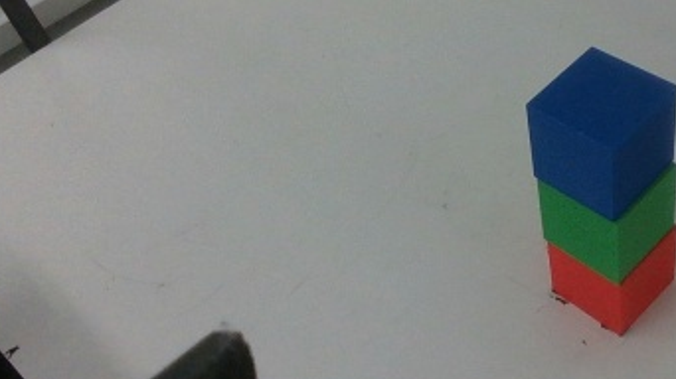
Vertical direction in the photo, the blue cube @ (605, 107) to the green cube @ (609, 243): down.
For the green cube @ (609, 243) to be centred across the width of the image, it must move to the left.
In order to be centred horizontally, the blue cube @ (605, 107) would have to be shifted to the left.
